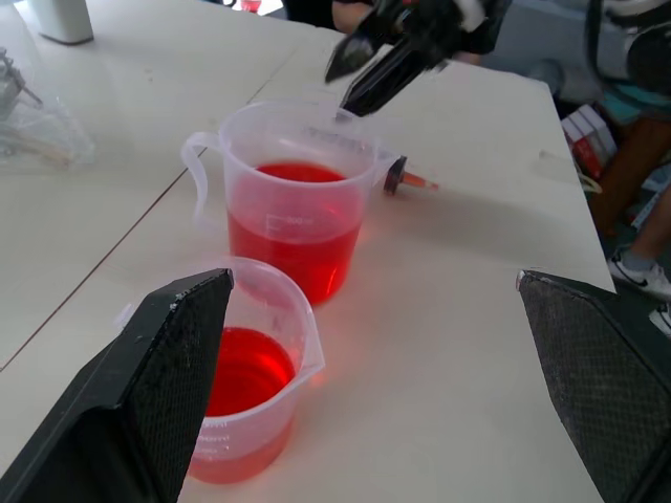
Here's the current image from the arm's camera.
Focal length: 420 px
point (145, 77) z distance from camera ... 46.5 centimetres
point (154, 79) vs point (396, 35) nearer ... Point (396, 35)
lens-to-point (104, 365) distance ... 6.0 centimetres
